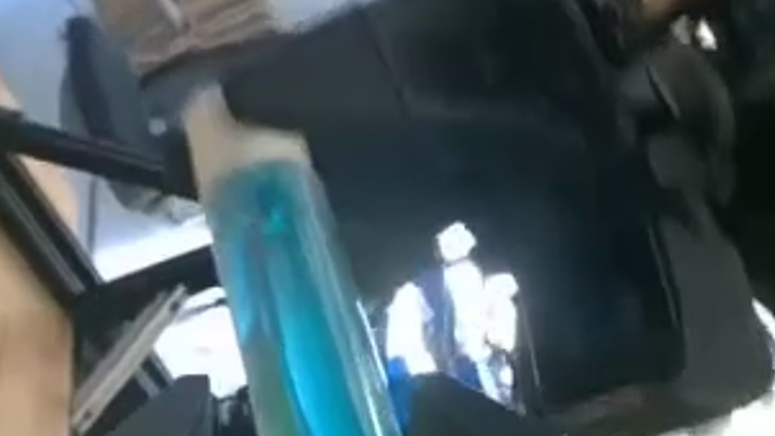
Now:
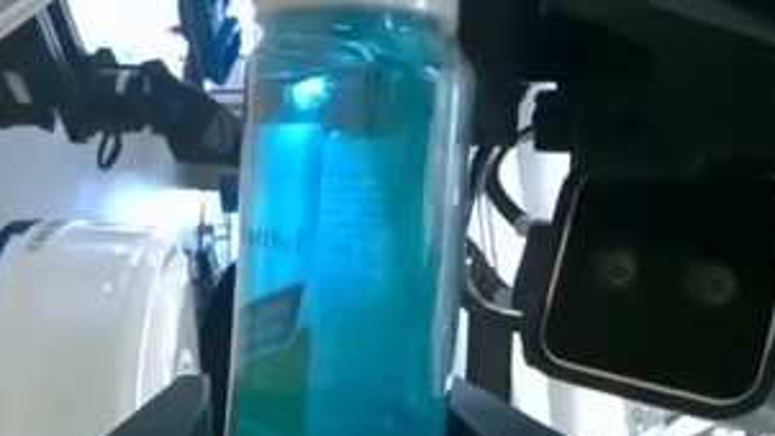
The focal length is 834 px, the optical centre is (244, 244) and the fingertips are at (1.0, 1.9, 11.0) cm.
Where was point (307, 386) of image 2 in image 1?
[300, 414]
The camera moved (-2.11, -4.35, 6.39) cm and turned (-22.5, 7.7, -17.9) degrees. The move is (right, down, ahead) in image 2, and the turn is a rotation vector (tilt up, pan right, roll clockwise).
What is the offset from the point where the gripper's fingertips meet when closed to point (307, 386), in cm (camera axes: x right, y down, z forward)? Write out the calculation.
In image 1: (300, 414)
Lens distortion: small
Without the rotation = (300, 414) rotated by (22.5, -7.7, 17.9) degrees = (185, 78)
Shift in y = 78 - 386 = -308 px
Pixels from centre = 78 - 244 = -166 px
Depth = (focal length * move down - pixels from centre * move ahead) / shift = (834 * (-4.35) - (-166) * 6.39) / (-308) = (-3627.9 - (-1060.74)) / (-308) = -2567.16 / (-308) = 8.3 cm
Right of the camera = (x - centre x) * depth / focal length = (307 - 244) * 8.3 / 834 = 0.6 cm
Down from the camera = (y - centre y) * depth / focal length = (386 - 244) * 8.3 / 834 = 1.4 cm
Offset = (right, down, depth) - fingertips = (0.6, 1.4, 8.3) - (1.0, 1.9, 11.0) = (-0.4, -0.5, -2.7) cm
Would closing now pinch that exact spot? maybe
